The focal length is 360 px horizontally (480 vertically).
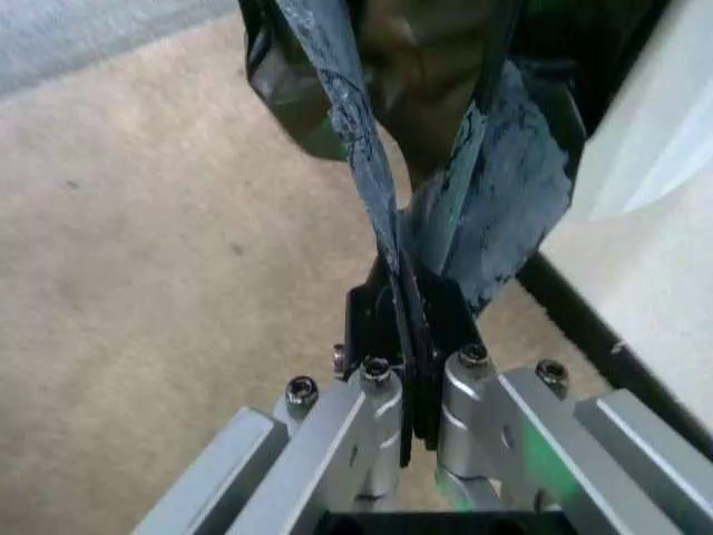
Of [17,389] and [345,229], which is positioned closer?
[17,389]

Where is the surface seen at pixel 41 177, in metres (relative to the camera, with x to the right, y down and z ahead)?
(-0.411, -0.090, 0.474)

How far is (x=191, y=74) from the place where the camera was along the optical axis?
0.615m

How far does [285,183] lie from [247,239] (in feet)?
0.312

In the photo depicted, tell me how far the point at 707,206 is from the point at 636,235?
6.4 cm

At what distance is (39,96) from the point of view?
534mm

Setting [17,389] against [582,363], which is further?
[582,363]

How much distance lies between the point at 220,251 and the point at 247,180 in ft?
0.338

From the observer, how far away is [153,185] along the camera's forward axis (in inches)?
19.77

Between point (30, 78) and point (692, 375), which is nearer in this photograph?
point (692, 375)

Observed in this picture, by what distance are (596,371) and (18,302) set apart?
721mm

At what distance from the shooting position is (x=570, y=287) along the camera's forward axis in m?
0.493

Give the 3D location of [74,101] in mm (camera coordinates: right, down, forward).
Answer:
(-420, -188, 541)

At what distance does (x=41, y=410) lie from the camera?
1.175ft

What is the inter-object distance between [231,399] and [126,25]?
56.9 centimetres

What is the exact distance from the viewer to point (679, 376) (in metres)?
0.429

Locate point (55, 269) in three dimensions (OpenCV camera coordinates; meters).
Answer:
(-0.352, 0.001, 0.424)

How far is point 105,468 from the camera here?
13.66 inches

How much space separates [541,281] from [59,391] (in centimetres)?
59.8

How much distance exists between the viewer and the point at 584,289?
1.577 ft

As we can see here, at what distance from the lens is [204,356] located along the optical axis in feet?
1.352
